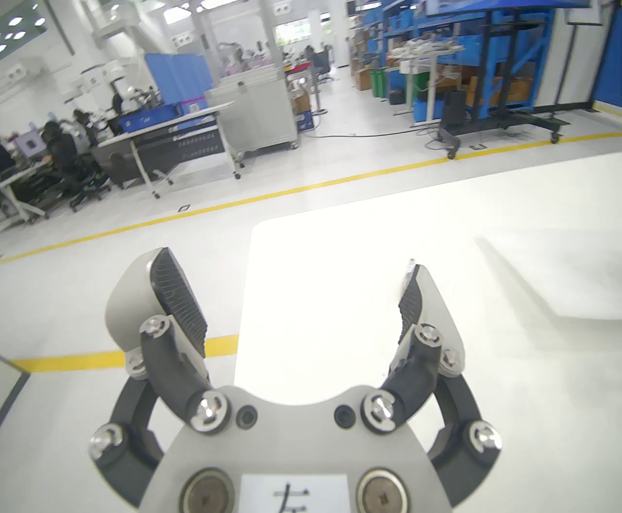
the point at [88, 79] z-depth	257.2 cm
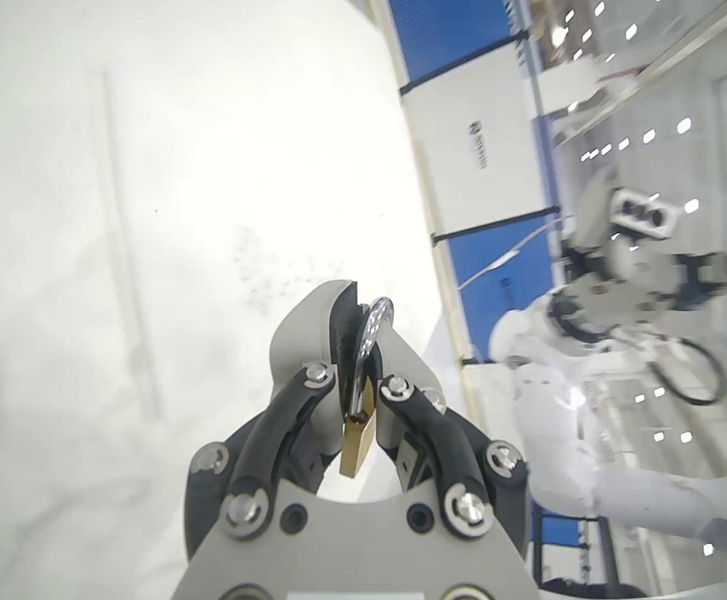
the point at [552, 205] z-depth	256.6 cm
